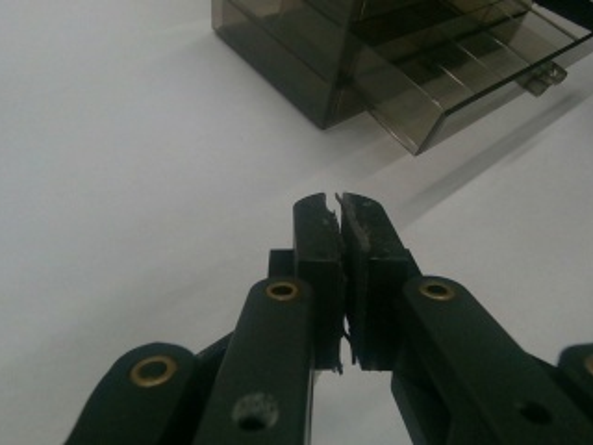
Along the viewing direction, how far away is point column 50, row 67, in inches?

I'd estimate 10.4in.

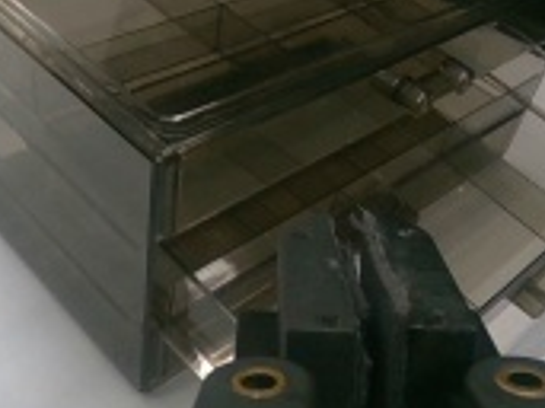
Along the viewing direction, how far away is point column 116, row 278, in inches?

I'd estimate 8.0in.

